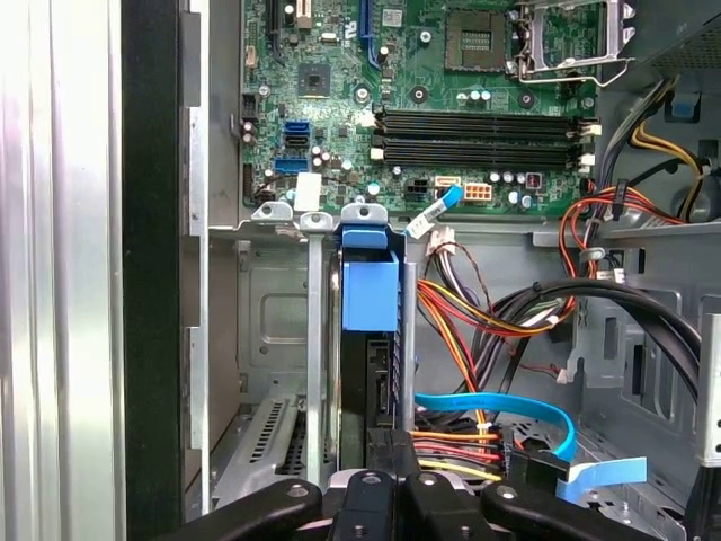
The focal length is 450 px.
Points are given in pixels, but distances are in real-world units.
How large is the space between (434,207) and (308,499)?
189 mm

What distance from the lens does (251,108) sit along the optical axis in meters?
0.293

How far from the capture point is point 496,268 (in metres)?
0.323

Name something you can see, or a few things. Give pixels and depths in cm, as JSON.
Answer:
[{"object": "disk", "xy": [368, 293], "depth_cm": 16.9}]

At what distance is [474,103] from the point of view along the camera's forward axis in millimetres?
304

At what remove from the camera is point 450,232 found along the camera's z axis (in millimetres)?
311

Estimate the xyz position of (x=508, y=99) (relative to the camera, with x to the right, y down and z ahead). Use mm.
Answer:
(102, -122, 306)

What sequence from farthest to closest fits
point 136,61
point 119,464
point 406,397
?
point 119,464
point 406,397
point 136,61

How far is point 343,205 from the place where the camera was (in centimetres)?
30.5

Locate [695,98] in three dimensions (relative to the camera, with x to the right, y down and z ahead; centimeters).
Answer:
(24.3, -12.9, 32.0)

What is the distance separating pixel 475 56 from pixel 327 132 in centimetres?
11.4

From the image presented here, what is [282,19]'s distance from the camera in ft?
0.969

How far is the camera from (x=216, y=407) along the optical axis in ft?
0.814

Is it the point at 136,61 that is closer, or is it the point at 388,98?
the point at 136,61

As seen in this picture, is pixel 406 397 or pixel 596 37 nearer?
pixel 406 397

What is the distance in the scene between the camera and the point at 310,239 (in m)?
0.170

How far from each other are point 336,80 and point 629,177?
0.727ft
